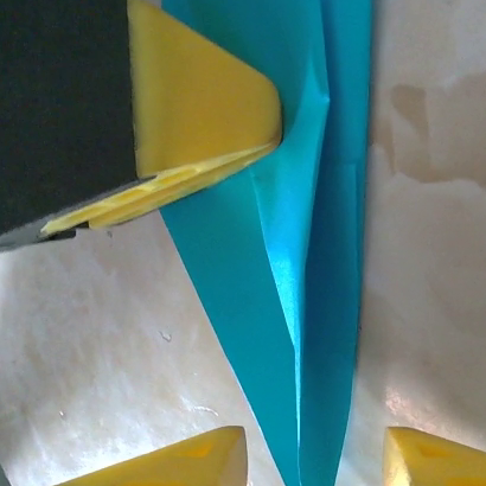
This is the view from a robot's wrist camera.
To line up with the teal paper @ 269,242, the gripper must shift left.
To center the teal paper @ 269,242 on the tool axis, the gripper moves 1.3 centimeters to the left and 2.3 centimeters up.
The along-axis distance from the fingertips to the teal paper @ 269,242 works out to 5.4 centimeters.
